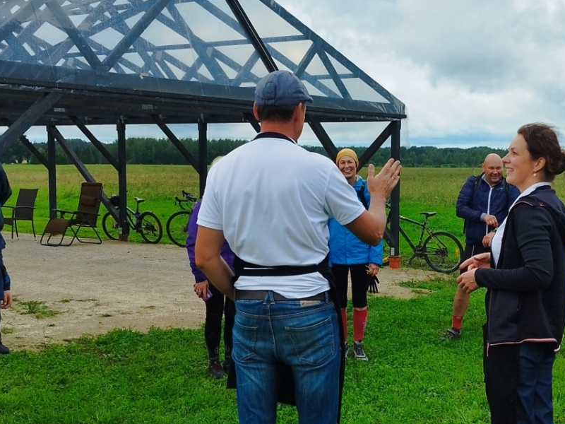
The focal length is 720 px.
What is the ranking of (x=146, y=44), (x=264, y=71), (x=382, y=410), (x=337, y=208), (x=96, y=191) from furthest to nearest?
(x=96, y=191)
(x=264, y=71)
(x=146, y=44)
(x=382, y=410)
(x=337, y=208)

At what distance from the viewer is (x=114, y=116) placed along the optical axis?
49.4 ft

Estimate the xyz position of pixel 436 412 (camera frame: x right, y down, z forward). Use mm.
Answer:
(1033, 1347, 4739)

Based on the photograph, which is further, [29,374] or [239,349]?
[29,374]

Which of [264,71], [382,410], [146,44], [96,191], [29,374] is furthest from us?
[96,191]

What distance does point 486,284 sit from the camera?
2778 millimetres

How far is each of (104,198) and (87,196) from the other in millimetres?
674

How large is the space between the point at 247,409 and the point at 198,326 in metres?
4.80

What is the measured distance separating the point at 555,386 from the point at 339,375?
319 cm

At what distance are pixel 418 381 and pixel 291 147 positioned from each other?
3424 millimetres

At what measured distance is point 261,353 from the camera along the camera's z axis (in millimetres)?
2619

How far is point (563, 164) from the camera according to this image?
9.53 feet

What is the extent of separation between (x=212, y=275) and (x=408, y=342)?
4408 mm

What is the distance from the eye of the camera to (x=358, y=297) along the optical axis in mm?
6059

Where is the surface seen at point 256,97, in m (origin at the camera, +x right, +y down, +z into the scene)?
(-0.09, -0.40, 2.56)

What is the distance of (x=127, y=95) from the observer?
8922mm

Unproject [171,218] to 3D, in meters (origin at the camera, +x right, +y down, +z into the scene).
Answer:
(-2.26, 0.14, 14.87)

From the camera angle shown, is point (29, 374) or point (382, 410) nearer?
point (382, 410)

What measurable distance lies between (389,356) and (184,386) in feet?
6.15

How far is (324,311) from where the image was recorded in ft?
8.48

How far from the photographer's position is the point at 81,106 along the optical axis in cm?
1244

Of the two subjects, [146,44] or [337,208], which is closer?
[337,208]

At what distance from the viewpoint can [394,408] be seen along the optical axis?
4.85 meters
